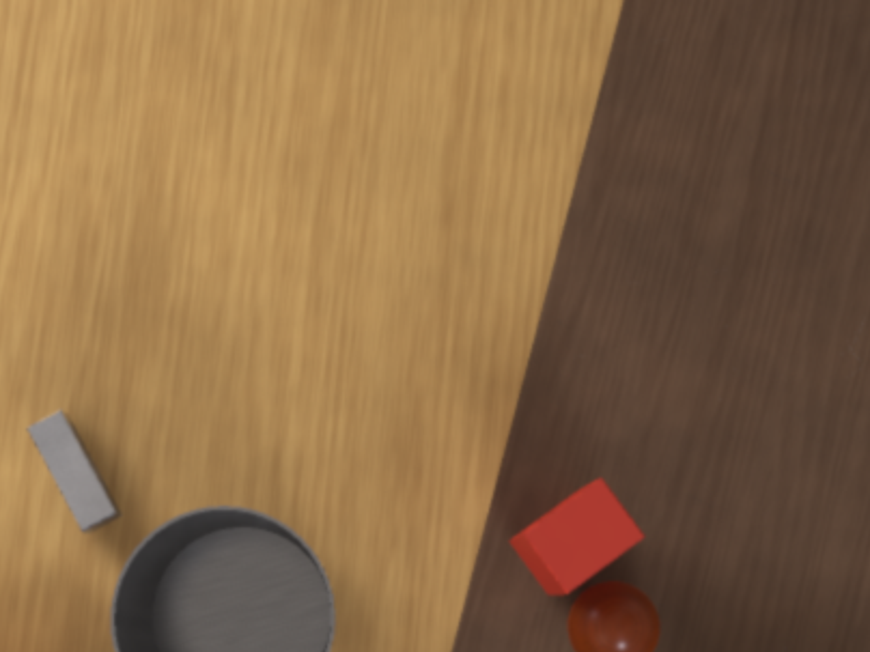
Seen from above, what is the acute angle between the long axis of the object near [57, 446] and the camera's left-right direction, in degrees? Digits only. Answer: 61
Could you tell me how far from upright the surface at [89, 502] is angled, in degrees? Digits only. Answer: 90
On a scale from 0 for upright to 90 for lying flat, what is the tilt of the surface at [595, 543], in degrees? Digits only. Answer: 90
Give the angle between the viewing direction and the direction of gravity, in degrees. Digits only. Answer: 9
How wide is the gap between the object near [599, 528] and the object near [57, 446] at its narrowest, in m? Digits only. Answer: 0.173
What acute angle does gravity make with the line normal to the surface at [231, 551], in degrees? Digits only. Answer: 0
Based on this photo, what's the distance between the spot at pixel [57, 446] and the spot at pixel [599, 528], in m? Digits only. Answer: 0.240
